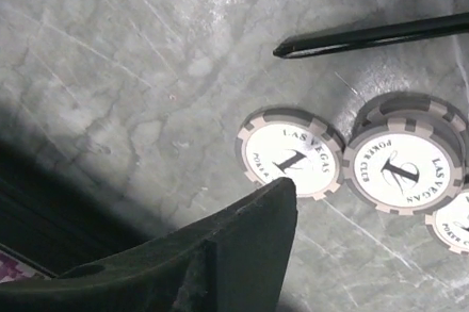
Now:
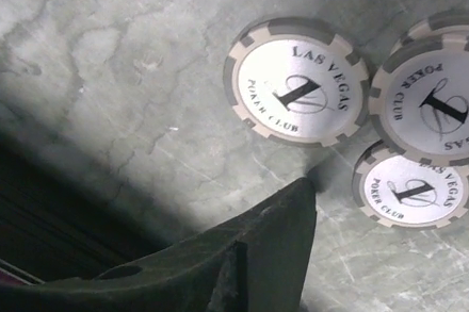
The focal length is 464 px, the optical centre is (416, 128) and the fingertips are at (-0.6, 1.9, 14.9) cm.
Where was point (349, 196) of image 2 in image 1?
[343, 237]
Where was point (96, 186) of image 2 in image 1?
[151, 232]
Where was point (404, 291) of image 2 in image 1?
out of view
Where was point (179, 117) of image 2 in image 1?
[207, 180]
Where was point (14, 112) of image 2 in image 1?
[93, 179]
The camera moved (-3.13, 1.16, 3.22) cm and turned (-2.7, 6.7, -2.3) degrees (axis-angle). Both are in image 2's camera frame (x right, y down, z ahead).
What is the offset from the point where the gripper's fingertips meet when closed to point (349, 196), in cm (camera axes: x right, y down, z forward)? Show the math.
In image 1: (343, 237)
Lens distortion: small
With the camera's turn undone = (343, 237) rotated by (2.7, -6.7, 2.3) degrees = (283, 213)
Disparity in x = 283 - 349 = -66 px
Pixels from centre = 283 - 416 = -133 px
Depth = (focal length * move right - pixels from centre * move ahead) / disparity = (464 * (-3.13) - (-133) * 3.22) / (-66) = (-1452.32 - (-428.26)) / (-66) = -1024.06 / (-66) = 15.5 cm
Right of the camera = (x - centre x) * depth / focal length = (349 - 416) * 15.5 / 464 = -2.2 cm
Down from the camera = (y - centre y) * depth / focal length = (196 - 128) * 15.5 / 464 = 2.3 cm
From the fingertips = (right, down, depth) - fingertips = (-2.2, 2.3, 15.5) - (-0.6, 1.9, 14.9) = (-1.6, 0.4, 0.6) cm
Between the fingers? yes
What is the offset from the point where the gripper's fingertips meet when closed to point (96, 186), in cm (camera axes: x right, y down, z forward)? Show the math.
In image 1: (151, 232)
Lens distortion: small
With the camera's turn undone = (151, 232) rotated by (2.7, -6.7, 2.3) degrees = (73, 204)
Disparity in x = 73 - 96 = -23 px
Pixels from centre = 73 - 416 = -343 px
Depth = (focal length * move right - pixels from centre * move ahead) / disparity = (464 * (-3.13) - (-343) * 3.22) / (-23) = (-1452.32 - (-1104.46)) / (-23) = -347.86 / (-23) = 15.1 cm
Right of the camera = (x - centre x) * depth / focal length = (96 - 416) * 15.1 / 464 = -10.4 cm
Down from the camera = (y - centre y) * depth / focal length = (186 - 128) * 15.1 / 464 = 1.9 cm
From the fingertips = (right, down, depth) - fingertips = (-10.4, 1.9, 15.1) - (-0.6, 1.9, 14.9) = (-9.8, 0.0, 0.2) cm
Between the fingers? no
